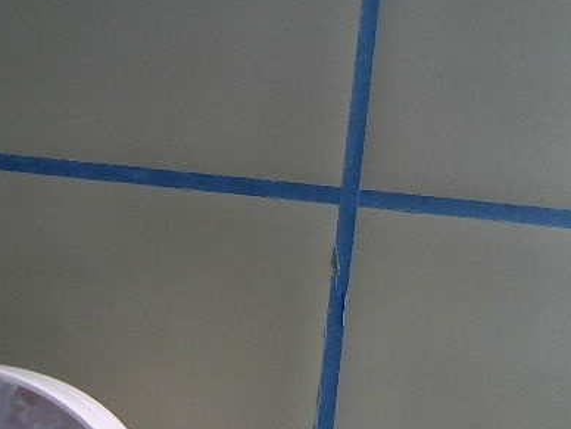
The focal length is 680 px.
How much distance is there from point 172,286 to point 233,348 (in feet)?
0.160

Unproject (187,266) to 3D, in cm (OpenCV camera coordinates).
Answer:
(-5.5, 2.9, 39.0)

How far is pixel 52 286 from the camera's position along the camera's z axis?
0.399 metres

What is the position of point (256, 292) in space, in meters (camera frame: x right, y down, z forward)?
(-0.016, 0.044, 0.385)

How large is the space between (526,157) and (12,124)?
29.7cm

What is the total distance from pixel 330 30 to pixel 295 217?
0.360 ft

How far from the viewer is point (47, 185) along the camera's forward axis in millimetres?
402

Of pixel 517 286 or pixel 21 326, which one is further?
pixel 21 326

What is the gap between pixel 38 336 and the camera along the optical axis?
398 millimetres

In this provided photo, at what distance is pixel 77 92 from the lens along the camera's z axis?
403mm

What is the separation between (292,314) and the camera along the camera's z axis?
0.382m

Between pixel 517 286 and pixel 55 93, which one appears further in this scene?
pixel 55 93

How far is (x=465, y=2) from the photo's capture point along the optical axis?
14.96 inches

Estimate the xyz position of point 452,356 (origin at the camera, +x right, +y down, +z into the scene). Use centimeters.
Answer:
(9.1, 7.7, 37.1)

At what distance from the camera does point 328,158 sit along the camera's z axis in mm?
384

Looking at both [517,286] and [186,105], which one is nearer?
[517,286]

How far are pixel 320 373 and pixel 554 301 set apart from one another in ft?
0.439

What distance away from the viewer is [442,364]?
371 millimetres

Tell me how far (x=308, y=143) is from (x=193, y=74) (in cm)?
7.9

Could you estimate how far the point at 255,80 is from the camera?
1.285 feet

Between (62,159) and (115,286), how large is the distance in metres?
0.080
